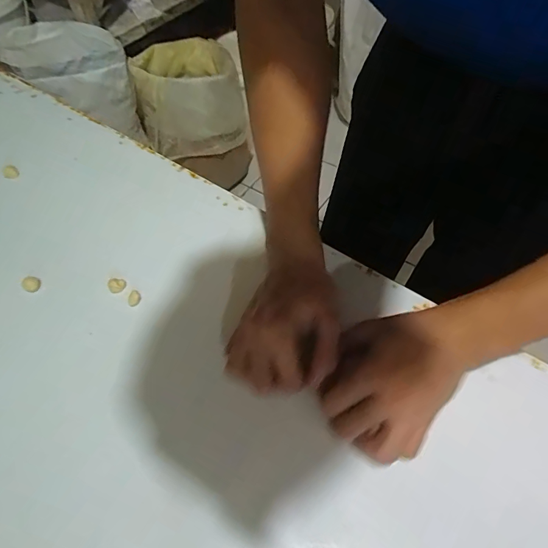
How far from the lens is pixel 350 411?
318 millimetres

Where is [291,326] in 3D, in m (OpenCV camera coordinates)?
(0.015, 0.045, 0.337)

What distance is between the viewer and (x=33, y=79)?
3.394 feet

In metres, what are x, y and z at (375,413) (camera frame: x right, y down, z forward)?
(0.081, 0.111, 0.315)

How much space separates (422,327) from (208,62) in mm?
1527

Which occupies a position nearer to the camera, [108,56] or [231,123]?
[108,56]

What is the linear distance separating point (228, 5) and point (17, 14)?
759mm

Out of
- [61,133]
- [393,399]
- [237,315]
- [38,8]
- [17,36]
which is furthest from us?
[38,8]

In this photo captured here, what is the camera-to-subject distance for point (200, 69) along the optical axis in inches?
60.00

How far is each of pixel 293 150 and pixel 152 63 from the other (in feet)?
4.187

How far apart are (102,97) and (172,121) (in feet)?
0.904

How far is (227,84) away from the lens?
1330 mm

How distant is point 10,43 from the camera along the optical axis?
3.773 ft

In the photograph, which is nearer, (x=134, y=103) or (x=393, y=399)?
(x=393, y=399)

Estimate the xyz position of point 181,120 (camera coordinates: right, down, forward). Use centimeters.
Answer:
(-31.8, -52.4, 135.6)

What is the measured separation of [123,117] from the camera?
119.8 centimetres

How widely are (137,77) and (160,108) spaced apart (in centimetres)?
11.0

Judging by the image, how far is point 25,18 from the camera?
1230mm

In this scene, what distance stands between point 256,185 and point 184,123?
428 millimetres

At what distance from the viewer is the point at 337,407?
0.323 meters

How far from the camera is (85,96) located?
1102 mm

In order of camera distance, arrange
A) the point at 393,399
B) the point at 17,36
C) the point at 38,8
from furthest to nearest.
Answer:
1. the point at 38,8
2. the point at 17,36
3. the point at 393,399

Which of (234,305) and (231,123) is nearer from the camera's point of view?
(234,305)
